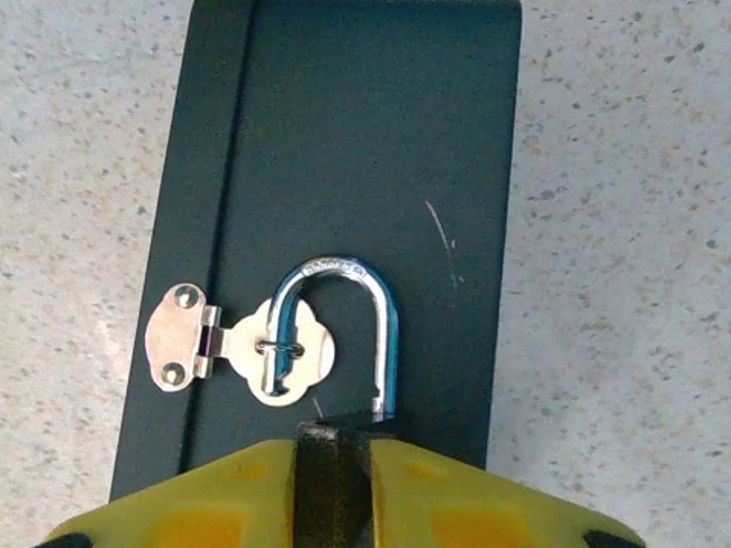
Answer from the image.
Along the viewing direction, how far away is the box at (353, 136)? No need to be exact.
In camera coordinates, the box at (353, 136) has a depth of 129 millimeters.
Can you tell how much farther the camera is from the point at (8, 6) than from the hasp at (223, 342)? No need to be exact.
The distance from the camera to the point at (8, 6) exceeds that to the hasp at (223, 342) by 168 millimeters.
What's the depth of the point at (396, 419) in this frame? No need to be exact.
Seen from the camera, the point at (396, 419) lies at a depth of 114 millimeters.
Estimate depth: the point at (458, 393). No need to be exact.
Along the camera's viewing axis, the point at (458, 393) is 120 millimeters out.
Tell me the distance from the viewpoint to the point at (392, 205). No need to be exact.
The camera's distance to the point at (392, 205) comes out to 126 millimeters.
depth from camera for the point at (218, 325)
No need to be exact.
In this image, the depth of the point at (218, 325) is roughly 125 millimeters.
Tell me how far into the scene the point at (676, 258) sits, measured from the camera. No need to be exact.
Looking through the camera, the point at (676, 258) is about 237 millimeters away.
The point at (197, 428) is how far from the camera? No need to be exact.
The distance from the camera to the point at (197, 428) is 124 millimeters.
